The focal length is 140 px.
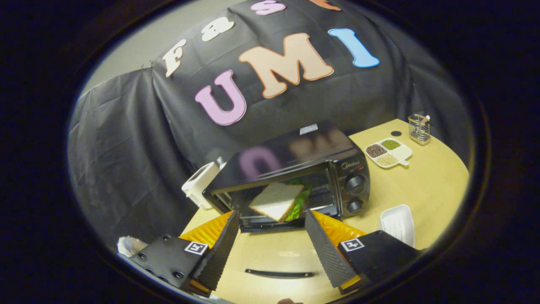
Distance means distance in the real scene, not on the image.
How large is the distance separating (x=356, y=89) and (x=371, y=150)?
344mm

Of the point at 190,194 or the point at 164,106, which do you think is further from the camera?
the point at 164,106

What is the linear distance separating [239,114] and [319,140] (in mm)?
545

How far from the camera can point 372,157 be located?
1.299 ft

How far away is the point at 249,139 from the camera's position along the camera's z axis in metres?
0.757

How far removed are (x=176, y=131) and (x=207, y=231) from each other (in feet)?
3.079

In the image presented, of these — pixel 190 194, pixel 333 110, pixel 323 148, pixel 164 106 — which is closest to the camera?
pixel 323 148

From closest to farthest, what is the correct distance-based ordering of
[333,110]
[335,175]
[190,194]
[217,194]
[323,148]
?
[335,175] → [323,148] → [217,194] → [190,194] → [333,110]

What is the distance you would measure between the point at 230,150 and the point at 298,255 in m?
0.730

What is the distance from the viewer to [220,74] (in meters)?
0.556

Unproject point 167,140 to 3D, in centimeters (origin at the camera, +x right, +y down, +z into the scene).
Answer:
(-71.1, -13.2, 72.1)

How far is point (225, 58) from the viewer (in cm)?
49.7

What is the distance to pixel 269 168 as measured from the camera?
24.4 centimetres

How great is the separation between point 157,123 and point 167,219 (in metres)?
0.706

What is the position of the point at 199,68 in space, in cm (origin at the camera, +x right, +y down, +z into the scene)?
(-42.4, -58.7, 54.7)

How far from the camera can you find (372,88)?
0.461 meters

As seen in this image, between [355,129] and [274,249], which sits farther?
[355,129]

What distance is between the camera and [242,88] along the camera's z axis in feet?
1.921

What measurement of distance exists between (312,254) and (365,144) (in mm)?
511

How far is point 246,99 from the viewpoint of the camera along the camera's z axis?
0.621 meters

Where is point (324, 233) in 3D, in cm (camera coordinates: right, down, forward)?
(4.0, 6.8, 8.8)

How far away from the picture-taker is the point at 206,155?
0.861m
